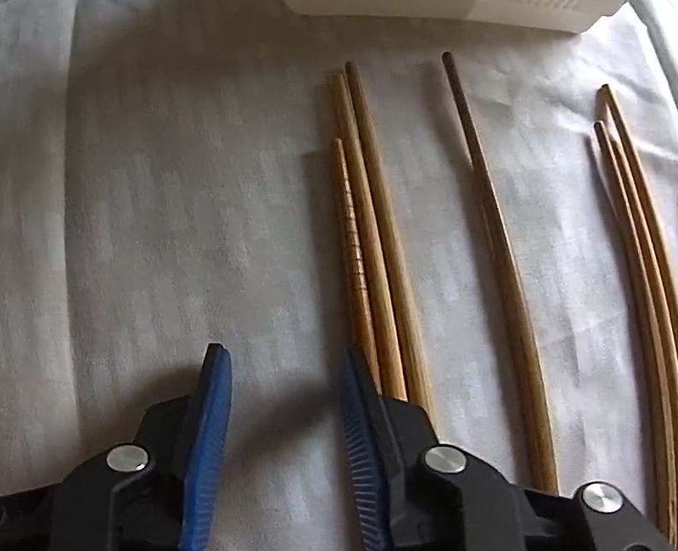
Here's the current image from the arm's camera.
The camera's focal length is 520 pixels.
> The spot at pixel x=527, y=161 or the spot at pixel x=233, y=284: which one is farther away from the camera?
The spot at pixel x=527, y=161
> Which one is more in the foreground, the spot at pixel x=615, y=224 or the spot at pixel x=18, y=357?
The spot at pixel x=18, y=357
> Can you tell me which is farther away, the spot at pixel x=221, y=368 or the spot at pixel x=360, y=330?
The spot at pixel x=360, y=330
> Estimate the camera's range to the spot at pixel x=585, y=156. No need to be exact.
~17 centimetres
